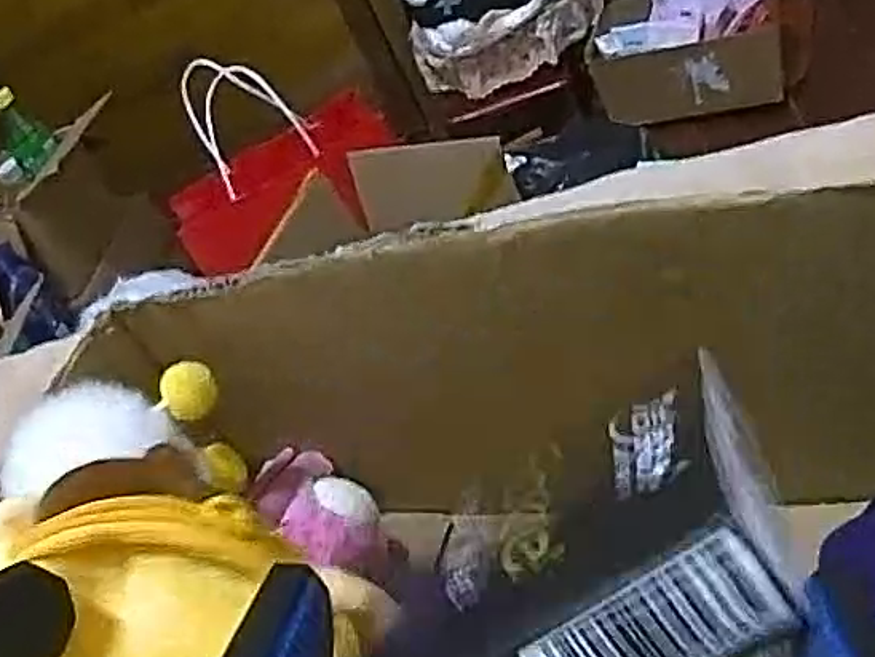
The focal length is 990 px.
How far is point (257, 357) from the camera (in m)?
0.267
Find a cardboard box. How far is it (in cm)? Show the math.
Location: (709, 77)
Endpoints: (597, 92), (782, 57)
Apparent size = √((782 - 597)² + (92 - 57)²) = 188 px
Physical size ≈ 23.2 cm
Distance = focal length × physical size / apparent size = 990 × 23.2 / 188 = 122.2 cm
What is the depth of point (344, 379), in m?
0.265
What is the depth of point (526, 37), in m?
1.179
